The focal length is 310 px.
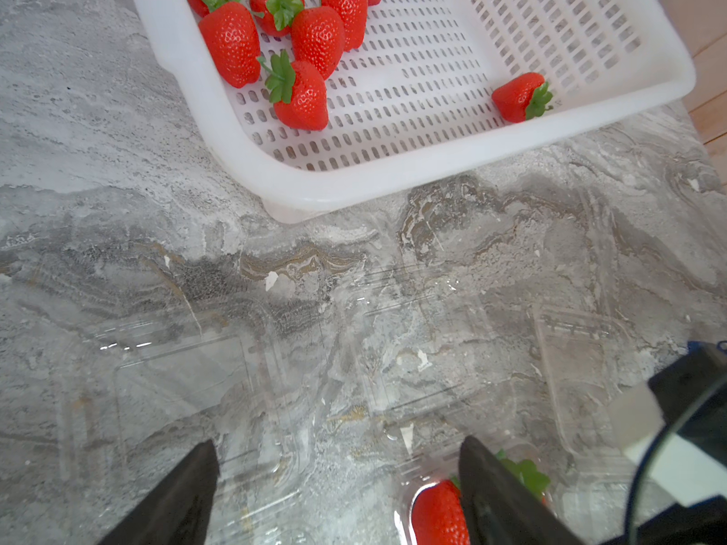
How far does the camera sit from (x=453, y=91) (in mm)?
296

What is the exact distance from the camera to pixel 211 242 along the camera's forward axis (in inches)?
7.29

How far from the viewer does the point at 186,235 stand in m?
0.180

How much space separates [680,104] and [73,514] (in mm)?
750

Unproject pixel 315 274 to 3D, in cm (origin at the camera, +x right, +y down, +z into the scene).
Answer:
(-3.4, 0.2, 20.5)

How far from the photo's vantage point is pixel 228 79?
0.199 meters

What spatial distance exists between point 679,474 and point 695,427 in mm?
17

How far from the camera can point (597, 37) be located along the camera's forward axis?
264mm

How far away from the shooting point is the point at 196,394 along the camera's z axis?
0.160 meters

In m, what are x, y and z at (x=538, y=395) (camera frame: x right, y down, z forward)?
(0.133, 0.089, 0.246)

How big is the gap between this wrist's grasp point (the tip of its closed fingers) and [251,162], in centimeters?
9.5

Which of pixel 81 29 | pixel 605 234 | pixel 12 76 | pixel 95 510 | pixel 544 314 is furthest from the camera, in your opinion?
pixel 605 234

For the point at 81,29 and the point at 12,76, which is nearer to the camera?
the point at 12,76

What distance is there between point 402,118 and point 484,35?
0.489ft

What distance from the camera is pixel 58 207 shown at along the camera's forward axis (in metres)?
0.159

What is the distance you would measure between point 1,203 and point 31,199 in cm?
1.3

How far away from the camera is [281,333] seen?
0.186 metres

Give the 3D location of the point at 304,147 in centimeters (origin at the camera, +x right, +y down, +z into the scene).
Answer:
(-4.4, -8.4, 21.9)

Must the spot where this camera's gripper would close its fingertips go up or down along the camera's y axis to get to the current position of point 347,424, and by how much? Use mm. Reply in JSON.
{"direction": "down", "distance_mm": 35}

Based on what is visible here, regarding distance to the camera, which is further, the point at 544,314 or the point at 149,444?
the point at 544,314

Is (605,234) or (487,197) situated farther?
(605,234)

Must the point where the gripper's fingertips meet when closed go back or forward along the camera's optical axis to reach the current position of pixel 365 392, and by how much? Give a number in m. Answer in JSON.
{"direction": "forward", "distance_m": 0.102}

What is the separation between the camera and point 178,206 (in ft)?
0.602

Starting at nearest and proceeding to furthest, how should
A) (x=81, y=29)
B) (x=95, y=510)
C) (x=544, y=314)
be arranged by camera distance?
1. (x=95, y=510)
2. (x=81, y=29)
3. (x=544, y=314)

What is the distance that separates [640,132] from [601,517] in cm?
41.1

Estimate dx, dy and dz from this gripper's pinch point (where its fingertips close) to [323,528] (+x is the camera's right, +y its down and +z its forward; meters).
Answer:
(-0.014, 0.081, 0.072)

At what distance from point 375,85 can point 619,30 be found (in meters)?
0.186
